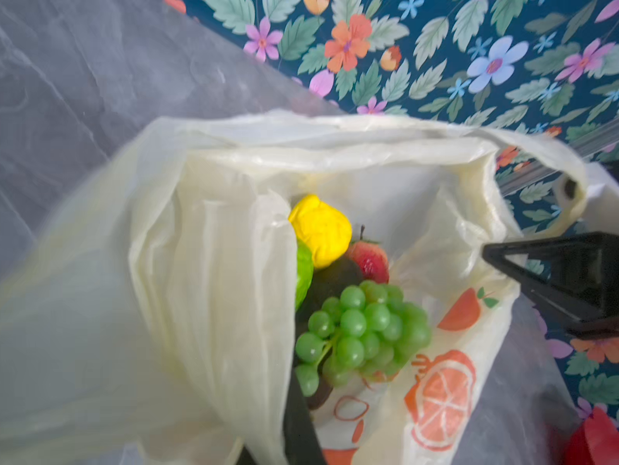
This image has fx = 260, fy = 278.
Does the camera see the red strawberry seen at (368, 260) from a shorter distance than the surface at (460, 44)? Yes
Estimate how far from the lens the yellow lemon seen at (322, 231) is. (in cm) 23.5 centimeters
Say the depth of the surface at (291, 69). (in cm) 44.4 centimeters
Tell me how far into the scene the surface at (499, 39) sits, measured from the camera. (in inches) 17.7 inches
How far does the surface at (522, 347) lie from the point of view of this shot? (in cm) 50.9 centimeters
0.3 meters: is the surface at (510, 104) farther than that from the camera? Yes
